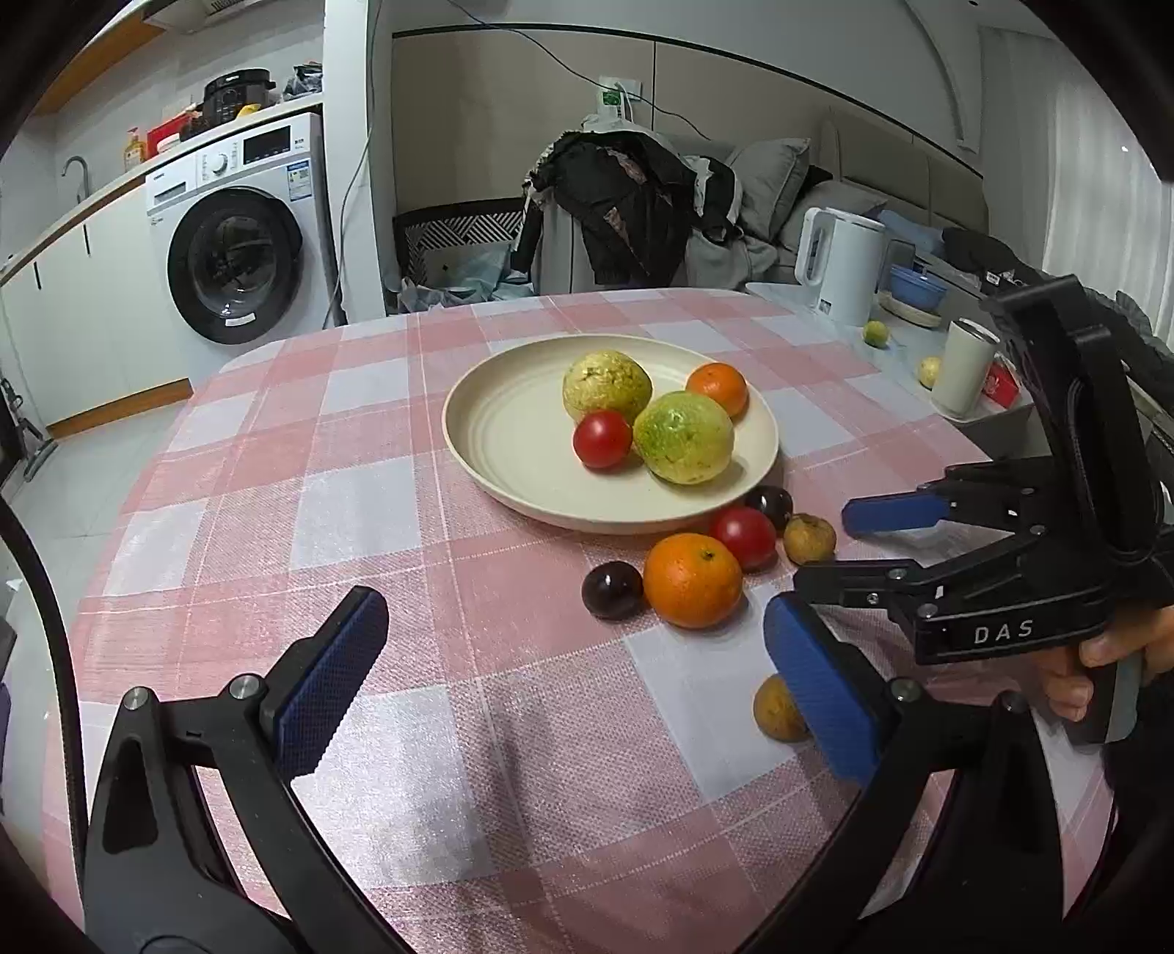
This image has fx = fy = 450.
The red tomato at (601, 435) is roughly 1.2 inches across.
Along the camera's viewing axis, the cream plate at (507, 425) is 11.2 inches out.
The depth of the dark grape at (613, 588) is 6.9 inches.
